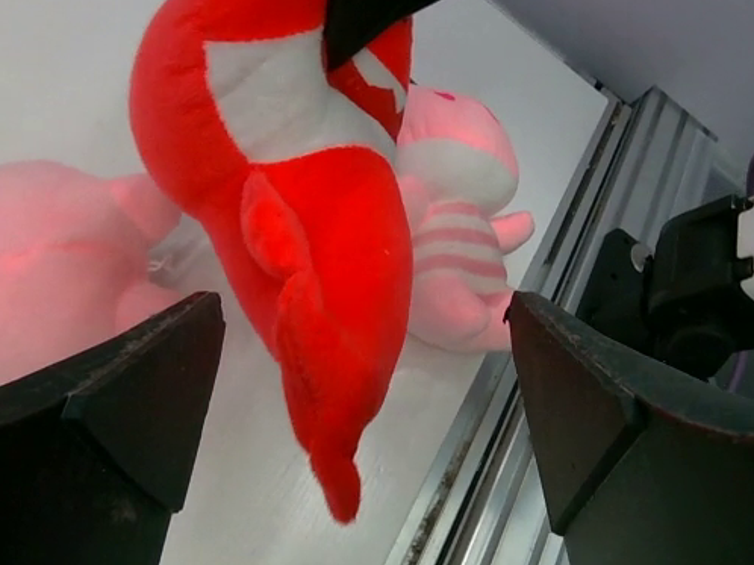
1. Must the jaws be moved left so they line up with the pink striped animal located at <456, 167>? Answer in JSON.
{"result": false}
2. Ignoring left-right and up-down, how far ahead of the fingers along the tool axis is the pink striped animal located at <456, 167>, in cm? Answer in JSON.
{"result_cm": 17.9}
